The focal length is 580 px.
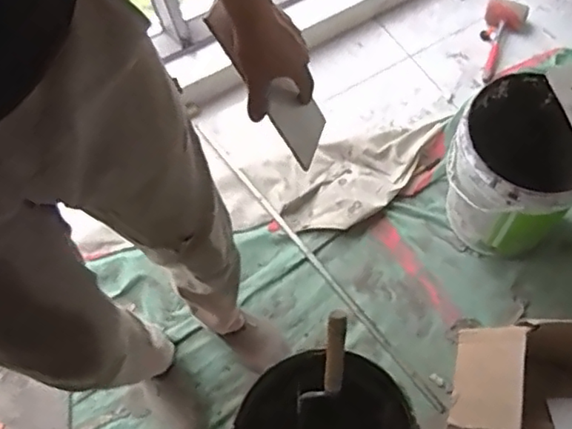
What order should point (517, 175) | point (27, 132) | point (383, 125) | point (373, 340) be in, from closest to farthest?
point (27, 132) < point (517, 175) < point (373, 340) < point (383, 125)

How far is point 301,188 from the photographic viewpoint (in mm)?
1560

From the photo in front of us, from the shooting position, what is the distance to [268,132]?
1.65 meters

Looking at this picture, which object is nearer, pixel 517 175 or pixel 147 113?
pixel 147 113

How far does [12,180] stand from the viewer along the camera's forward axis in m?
0.64

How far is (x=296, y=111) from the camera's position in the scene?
2.702ft

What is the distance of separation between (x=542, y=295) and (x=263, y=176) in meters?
0.79

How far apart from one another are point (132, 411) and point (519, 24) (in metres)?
1.53

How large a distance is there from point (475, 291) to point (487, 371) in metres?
0.28

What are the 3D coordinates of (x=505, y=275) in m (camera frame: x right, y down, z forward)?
(0.549, 0.151, 1.387)

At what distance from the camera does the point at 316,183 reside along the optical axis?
1.56m

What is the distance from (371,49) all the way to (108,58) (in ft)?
4.28

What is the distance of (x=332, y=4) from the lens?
5.998 feet

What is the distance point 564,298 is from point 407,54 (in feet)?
2.91

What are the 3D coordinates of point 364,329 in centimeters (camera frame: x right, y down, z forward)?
(19.4, 27.8, 138.5)

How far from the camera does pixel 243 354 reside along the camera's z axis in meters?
1.35

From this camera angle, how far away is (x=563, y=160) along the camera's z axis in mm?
1130

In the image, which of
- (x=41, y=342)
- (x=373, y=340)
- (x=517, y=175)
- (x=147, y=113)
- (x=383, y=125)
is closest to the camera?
(x=147, y=113)

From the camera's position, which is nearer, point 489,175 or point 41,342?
point 41,342

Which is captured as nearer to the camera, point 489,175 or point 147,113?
point 147,113

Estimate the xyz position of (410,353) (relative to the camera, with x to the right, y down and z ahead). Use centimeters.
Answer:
(29.6, 32.9, 134.1)

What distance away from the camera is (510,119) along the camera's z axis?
121.8 cm

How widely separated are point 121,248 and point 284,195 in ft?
1.45
